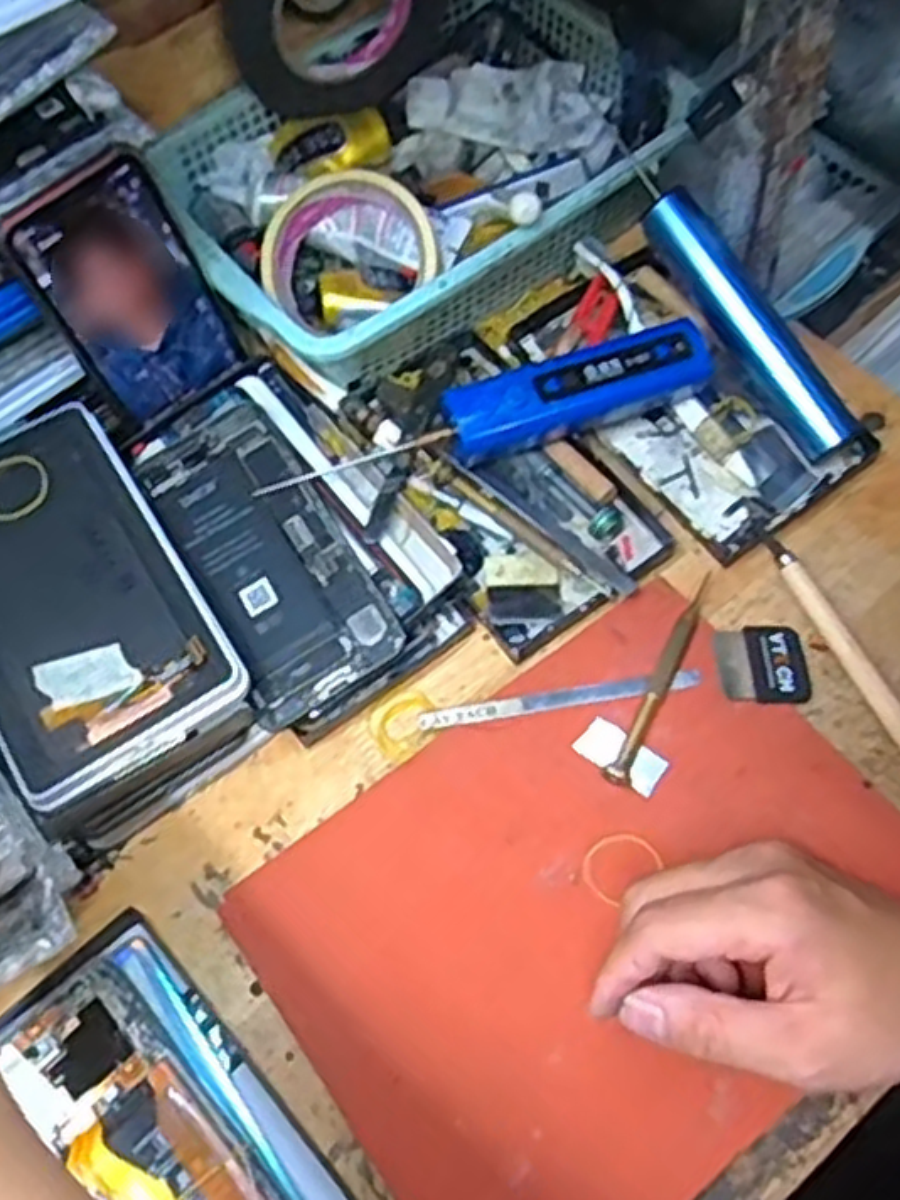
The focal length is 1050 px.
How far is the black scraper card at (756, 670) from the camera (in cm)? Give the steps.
Edge pixels: (716, 665), (807, 665)
True size parallel to the image plane ≈ 4.3 cm
Size in the image = 807 − 716 = 91 px
Depth = focal length × true size ÷ size in the image = 1050 × 4.3 ÷ 91 = 49.6 cm
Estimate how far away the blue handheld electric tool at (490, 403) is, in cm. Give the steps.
Edge pixels: (254, 495), (711, 348)
True size parallel to the image plane ≈ 23.7 cm
Size in the image = √((711 − 254)² + (495 − 348)²) = 480 px
Depth = focal length × true size ÷ size in the image = 1050 × 23.7 ÷ 480 = 51.8 cm
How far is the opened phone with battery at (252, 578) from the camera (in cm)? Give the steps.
Edge pixels: (196, 405), (350, 699)
True size parallel to the image plane ≈ 15.8 cm
Size in the image = √((350 − 196)² + (699 − 405)²) = 332 px
Depth = focal length × true size ÷ size in the image = 1050 × 15.8 ÷ 332 = 50.0 cm
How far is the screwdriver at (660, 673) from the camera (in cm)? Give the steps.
Edge pixels: (711, 576), (610, 782)
True size parallel to the image plane ≈ 10.5 cm
Size in the image = √((711 − 610)² + (782 − 576)²) = 229 px
Depth = focal length × true size ÷ size in the image = 1050 × 10.5 ÷ 229 = 48.1 cm
